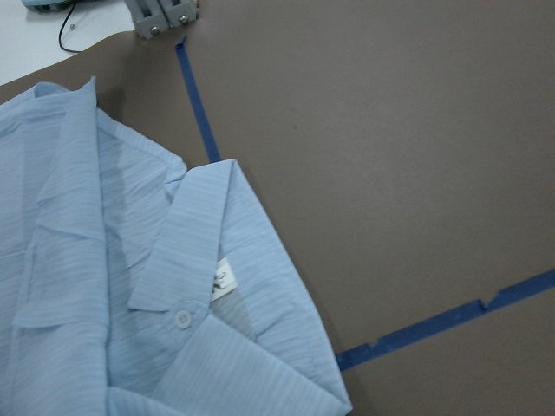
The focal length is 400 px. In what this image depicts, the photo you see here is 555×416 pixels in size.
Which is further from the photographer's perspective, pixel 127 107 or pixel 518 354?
pixel 127 107

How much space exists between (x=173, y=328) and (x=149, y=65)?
0.277 m

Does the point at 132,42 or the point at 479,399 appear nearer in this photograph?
the point at 479,399

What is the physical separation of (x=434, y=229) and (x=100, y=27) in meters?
0.638

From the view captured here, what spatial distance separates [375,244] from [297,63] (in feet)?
0.644

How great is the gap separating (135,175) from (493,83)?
308 mm

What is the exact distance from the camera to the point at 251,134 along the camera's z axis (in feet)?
1.139

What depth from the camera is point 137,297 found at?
0.952ft

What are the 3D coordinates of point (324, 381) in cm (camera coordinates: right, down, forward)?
(2.7, 10.3, 23.6)

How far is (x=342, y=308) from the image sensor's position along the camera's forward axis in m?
0.261

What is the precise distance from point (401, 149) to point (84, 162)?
0.274 m

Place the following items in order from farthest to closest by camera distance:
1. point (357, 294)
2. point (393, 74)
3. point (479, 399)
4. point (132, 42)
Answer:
point (132, 42), point (393, 74), point (357, 294), point (479, 399)

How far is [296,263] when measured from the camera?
0.282m

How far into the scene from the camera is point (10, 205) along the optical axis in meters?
0.358

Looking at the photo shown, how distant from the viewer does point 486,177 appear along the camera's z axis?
28.6 cm

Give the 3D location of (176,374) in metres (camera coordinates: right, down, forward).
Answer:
(-0.065, 0.108, 0.256)

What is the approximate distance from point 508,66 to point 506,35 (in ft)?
0.122

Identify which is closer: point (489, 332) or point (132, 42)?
point (489, 332)

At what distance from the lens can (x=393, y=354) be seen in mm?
242

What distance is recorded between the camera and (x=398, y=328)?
24.8 centimetres

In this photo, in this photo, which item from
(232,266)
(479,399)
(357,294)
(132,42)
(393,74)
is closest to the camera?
(479,399)

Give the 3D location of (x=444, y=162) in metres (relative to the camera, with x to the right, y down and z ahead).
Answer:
(0.123, -0.033, 0.298)

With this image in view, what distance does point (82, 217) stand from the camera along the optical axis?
0.333 m
